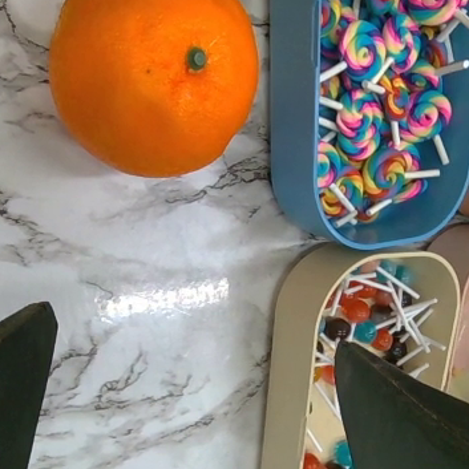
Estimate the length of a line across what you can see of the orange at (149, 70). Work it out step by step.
Real size ≈ 7.2 cm
Opposite edges: (49, 70), (258, 70)
Size in pixels = 258 - 49 = 209 px
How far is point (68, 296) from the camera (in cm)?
23.8
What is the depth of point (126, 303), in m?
0.25
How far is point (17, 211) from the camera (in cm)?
21.9
